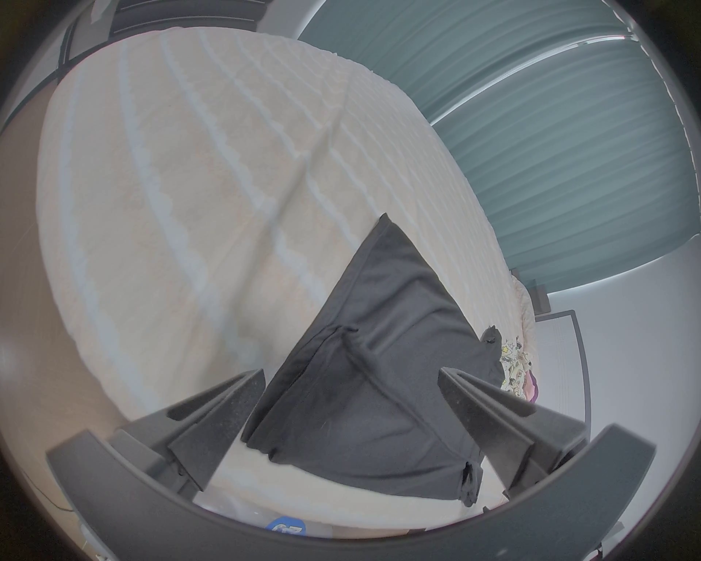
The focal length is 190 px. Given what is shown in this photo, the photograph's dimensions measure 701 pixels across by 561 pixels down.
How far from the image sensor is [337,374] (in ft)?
0.489

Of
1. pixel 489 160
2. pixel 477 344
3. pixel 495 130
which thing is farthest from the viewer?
pixel 489 160

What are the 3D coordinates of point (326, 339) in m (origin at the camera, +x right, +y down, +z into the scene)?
(-0.019, 0.049, 0.154)

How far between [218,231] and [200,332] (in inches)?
2.96

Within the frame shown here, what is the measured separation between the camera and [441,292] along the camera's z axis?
296 millimetres

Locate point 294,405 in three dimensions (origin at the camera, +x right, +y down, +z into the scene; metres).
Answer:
(-0.040, 0.090, 0.120)

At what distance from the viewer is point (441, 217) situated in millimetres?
424

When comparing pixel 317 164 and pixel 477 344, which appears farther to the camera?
pixel 477 344

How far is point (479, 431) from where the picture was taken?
52 millimetres

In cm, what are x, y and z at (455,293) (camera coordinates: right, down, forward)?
(21.7, 2.4, 35.8)

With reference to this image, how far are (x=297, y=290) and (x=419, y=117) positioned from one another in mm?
1117

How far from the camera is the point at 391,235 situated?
0.244 m

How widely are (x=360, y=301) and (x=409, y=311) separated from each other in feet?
0.254

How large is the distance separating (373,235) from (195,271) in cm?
18.7

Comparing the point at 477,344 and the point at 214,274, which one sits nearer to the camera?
the point at 214,274

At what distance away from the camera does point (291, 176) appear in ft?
0.571

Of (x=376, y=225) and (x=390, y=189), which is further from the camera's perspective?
(x=390, y=189)

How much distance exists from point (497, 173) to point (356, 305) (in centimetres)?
161.4

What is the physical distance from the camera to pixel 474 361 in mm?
343

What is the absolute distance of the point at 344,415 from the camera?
0.142 metres

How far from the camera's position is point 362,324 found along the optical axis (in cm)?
18.2

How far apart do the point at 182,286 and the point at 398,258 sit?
22.6cm

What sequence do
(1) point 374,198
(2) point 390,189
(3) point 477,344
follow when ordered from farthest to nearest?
(3) point 477,344
(2) point 390,189
(1) point 374,198
